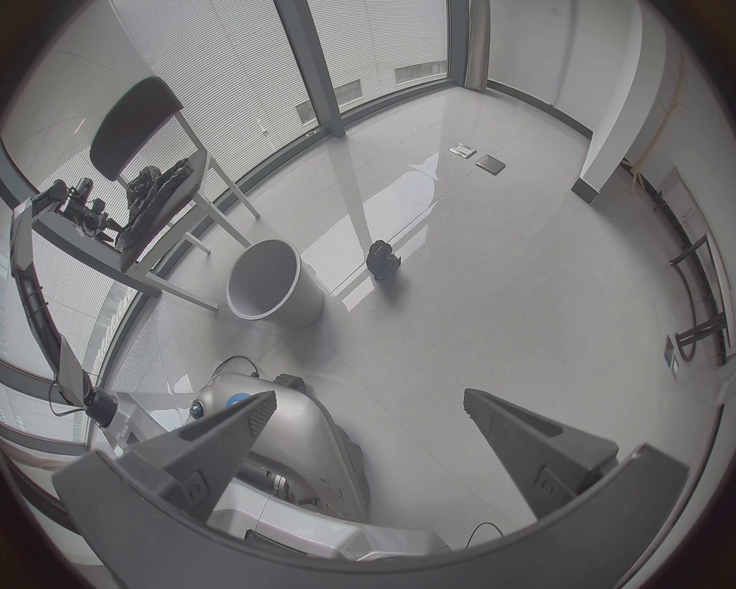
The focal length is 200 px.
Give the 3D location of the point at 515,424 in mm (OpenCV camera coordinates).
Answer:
(53, 46, 52)

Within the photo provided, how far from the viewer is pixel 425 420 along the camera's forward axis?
1.649ft

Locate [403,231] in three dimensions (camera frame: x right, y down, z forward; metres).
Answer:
(0.138, -0.240, 0.728)

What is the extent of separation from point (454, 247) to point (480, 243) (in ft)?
0.349

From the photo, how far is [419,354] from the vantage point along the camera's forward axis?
571 millimetres

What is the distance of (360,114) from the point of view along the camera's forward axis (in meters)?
1.062

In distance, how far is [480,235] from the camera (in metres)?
0.675

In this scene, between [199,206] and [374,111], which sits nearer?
[199,206]

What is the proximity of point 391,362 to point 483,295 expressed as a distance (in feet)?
1.217

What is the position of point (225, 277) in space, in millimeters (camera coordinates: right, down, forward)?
(-652, -76, 793)

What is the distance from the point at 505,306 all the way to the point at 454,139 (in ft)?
3.230

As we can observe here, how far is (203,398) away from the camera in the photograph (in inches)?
14.08

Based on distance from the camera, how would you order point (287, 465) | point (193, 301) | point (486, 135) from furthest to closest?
point (486, 135) → point (193, 301) → point (287, 465)

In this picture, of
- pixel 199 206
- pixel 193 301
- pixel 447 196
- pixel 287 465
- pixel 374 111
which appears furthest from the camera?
pixel 374 111

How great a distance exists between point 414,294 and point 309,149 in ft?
3.682

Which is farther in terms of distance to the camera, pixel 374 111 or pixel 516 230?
pixel 374 111

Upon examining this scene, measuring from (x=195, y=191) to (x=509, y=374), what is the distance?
3.294 feet

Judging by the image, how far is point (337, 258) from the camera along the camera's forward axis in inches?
28.75

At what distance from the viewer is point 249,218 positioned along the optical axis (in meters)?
0.901

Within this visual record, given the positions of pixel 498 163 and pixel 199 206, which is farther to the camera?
pixel 498 163

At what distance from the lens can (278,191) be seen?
938 mm

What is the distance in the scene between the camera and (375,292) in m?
0.661

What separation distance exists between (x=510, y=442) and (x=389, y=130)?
1.434m
